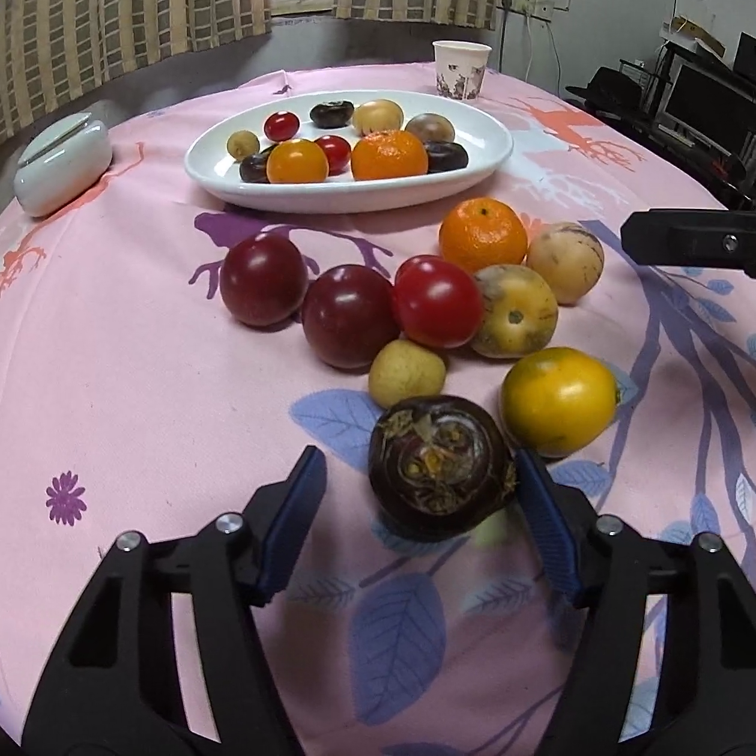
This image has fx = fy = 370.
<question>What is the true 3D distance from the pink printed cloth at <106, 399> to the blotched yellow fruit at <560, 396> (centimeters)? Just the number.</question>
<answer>18.5</answer>
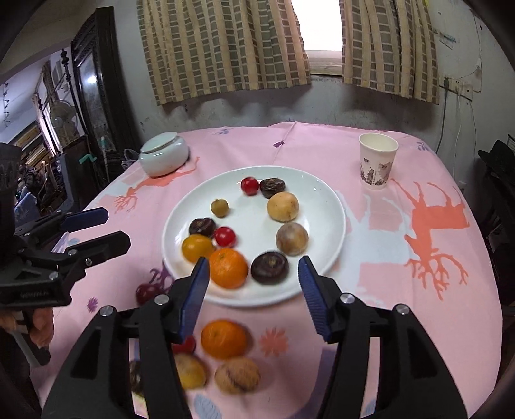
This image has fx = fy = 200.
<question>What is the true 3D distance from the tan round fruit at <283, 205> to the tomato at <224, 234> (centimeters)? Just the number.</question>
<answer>8.8</answer>
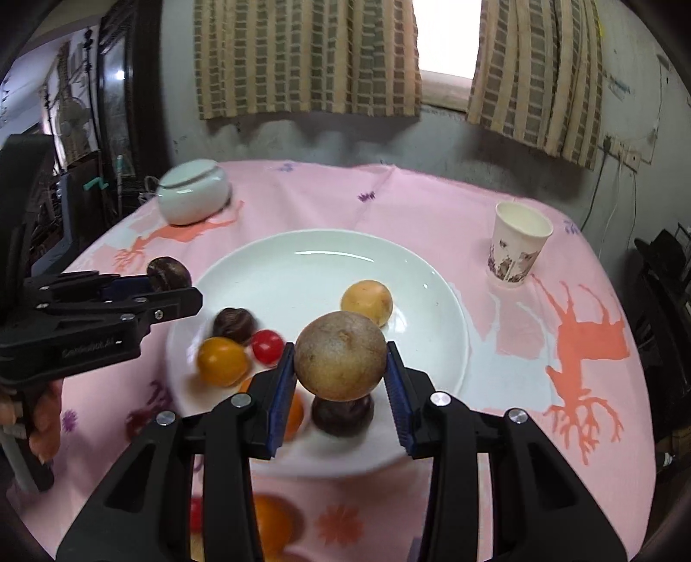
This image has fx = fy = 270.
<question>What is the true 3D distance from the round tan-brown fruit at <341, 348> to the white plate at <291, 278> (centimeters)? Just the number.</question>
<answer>19.1</answer>
